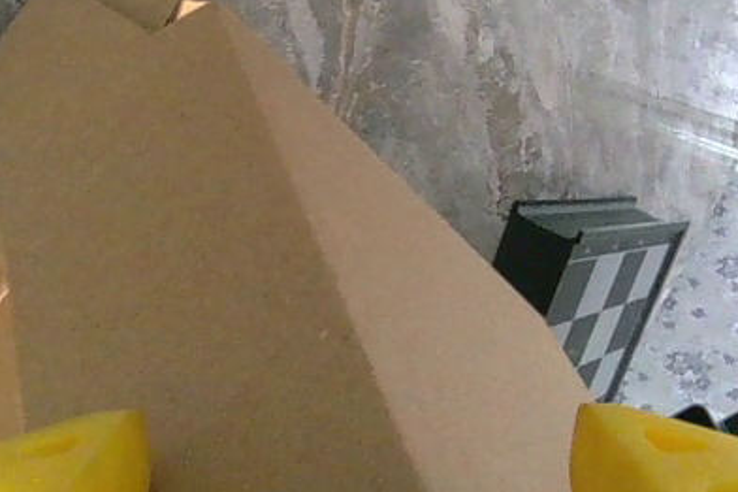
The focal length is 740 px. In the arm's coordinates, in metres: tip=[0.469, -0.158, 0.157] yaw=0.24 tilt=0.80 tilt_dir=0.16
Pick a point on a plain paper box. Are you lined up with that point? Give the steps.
Plain paper box: at (136, 219)
Where the gripper would land, going straight down: (351, 441)
Offset right in the image ~ 0.000 m
Offset up in the image ~ 0.012 m
Image right, in the arm's axes = (cos(yaw), sin(yaw)) = (cos(0.24), sin(0.24)) = (0.971, 0.238)
Image up, in the arm's axes = (-sin(yaw), cos(yaw)) = (-0.238, 0.971)
Move = offset right * image right + offset up * image up = 0.000 * (0.971, 0.238) + 0.012 * (-0.238, 0.971) = (-0.003, 0.012) m
New position = tip + move = (0.469, -0.158) + (-0.003, 0.012) = (0.466, -0.146) m
Distance to move = sqrt((-0.003)**2 + 0.012**2) = 0.012 m
Lined up (within 0.02 m)? 0.012 < 0.02, so yes
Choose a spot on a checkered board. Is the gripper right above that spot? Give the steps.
Checkered board: at (597, 313)
Where the gripper would land, going straight down: (351, 441)
Offset right in the image ~ 0.313 m
Offset up in the image ~ -0.225 m, ignoring height (the point only appears above the landing spot because of the viewpoint)
Image right, in the arm's axes = (cos(yaw), sin(yaw)) = (cos(0.24), sin(0.24)) = (0.971, 0.238)
Image up, in the arm's axes = (-sin(yaw), cos(yaw)) = (-0.238, 0.971)
Move = offset right * image right + offset up * image up = 0.313 * (0.971, 0.238) + (-0.225) * (-0.238, 0.971) = (0.357, -0.144) m
New position = tip + move = (0.469, -0.158) + (0.357, -0.144) = (0.826, -0.302) m
Distance to move = sqrt(0.357**2 + (-0.144)**2) = 0.385 m
Lined up (within 0.02 m)? 0.385 >= 0.02, so no
